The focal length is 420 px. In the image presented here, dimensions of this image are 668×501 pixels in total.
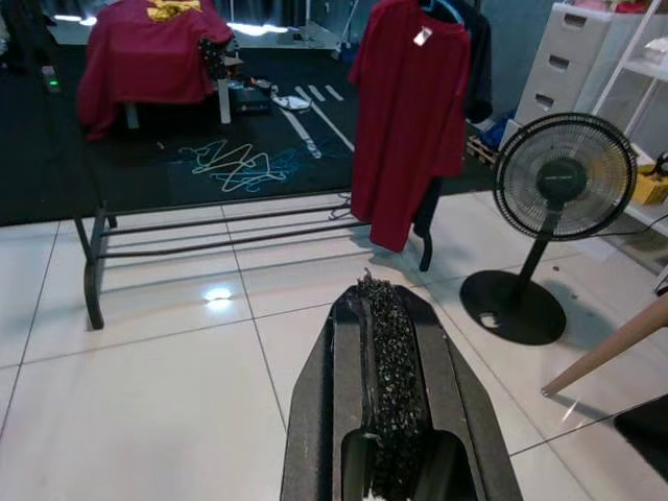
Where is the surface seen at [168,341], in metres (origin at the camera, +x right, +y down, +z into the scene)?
(-0.424, 0.247, 1.087)

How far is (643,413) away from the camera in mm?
1019

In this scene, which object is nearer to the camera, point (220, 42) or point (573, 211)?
point (573, 211)

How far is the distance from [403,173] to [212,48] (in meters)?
1.126

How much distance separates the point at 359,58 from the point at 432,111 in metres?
0.297

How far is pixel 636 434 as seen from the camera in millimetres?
978

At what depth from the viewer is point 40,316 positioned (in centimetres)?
112.1

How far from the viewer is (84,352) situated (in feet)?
3.413

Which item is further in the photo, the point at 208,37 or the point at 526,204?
the point at 208,37

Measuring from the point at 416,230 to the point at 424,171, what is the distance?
207 mm

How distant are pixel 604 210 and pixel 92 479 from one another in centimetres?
123.2

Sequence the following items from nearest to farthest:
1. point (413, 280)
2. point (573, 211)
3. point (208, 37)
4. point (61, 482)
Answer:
1. point (61, 482)
2. point (573, 211)
3. point (413, 280)
4. point (208, 37)

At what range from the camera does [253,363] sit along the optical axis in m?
1.051

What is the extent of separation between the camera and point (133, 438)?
2.893ft

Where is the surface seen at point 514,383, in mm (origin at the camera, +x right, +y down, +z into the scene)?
(451, 348, 1065)

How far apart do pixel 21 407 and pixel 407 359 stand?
1.140m

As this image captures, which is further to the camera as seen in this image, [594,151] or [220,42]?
[220,42]

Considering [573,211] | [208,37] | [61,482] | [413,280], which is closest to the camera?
[61,482]

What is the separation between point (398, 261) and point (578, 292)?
0.592 m

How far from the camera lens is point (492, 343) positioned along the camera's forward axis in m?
1.164

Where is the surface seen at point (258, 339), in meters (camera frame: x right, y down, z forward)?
(-0.199, 0.248, 1.114)

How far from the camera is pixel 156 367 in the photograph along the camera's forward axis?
1.020m

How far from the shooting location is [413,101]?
1070mm
